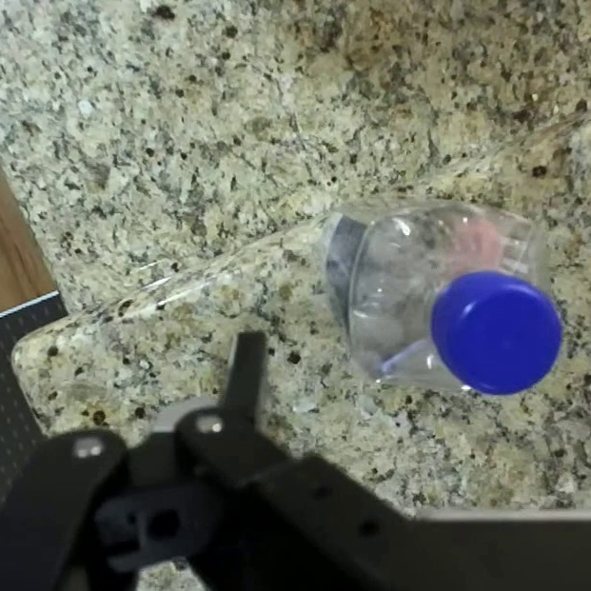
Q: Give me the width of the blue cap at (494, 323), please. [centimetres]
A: roughly 3.3 centimetres
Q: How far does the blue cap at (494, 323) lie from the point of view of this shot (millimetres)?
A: roughly 173 millimetres
